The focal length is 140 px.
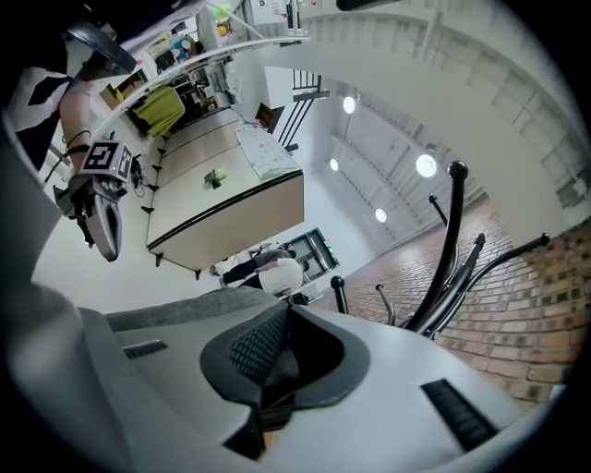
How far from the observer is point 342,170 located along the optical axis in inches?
209.16

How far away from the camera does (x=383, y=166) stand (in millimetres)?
3685

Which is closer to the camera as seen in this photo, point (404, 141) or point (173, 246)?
point (173, 246)

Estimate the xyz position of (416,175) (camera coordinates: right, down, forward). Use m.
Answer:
(3.284, -1.566, 2.832)

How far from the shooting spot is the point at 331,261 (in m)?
4.42

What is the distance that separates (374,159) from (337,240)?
9.845ft

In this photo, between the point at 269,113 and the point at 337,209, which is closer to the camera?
the point at 269,113

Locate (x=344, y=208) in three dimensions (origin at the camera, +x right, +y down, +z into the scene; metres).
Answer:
(1.908, -0.983, 4.978)

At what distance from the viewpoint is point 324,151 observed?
5.01 metres

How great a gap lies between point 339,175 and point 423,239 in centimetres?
421.9

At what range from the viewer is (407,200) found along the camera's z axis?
3.45m

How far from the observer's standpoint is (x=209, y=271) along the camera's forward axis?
2008 millimetres

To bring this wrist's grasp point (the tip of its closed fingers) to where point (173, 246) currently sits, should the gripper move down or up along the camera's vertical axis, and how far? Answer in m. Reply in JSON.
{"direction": "down", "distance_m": 0.064}

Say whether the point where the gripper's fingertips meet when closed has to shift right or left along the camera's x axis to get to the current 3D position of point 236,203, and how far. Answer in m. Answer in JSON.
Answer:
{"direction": "left", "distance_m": 0.493}

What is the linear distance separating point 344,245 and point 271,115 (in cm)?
439.5

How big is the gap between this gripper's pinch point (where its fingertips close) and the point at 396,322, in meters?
1.11

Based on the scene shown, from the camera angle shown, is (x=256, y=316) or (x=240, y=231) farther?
(x=240, y=231)

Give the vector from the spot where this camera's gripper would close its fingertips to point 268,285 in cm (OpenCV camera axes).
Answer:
(-34.7, 65.7, 173.3)

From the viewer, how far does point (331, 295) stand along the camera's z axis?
284.7cm

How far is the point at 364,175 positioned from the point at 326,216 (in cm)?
202.4

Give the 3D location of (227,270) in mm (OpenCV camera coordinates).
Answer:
(-1340, 722, 2616)

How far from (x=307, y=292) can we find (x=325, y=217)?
2717 mm

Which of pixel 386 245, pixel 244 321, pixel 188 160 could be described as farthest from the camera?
pixel 386 245

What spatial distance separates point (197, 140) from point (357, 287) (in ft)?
11.71

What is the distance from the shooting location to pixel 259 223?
1.53 m

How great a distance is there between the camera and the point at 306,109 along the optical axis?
285.7cm

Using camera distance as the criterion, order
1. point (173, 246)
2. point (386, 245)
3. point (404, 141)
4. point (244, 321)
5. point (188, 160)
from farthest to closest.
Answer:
point (386, 245)
point (404, 141)
point (188, 160)
point (173, 246)
point (244, 321)
